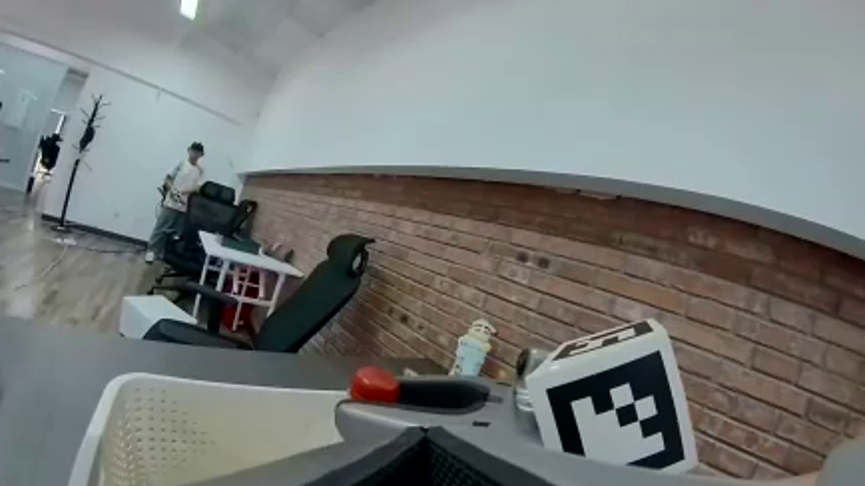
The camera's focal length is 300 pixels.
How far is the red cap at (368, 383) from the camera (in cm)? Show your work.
Real size ~ 3.4 cm
Edges: (351, 381), (400, 389)
Size in pixels = sqrt((400 - 351)**2 + (389 - 381)**2) = 50 px
Distance from the camera = focal length * real size / size in pixels = 300 * 3.4 / 50 = 20.4 cm
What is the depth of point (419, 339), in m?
1.129
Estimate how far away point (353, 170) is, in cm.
158.1
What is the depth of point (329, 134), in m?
1.809
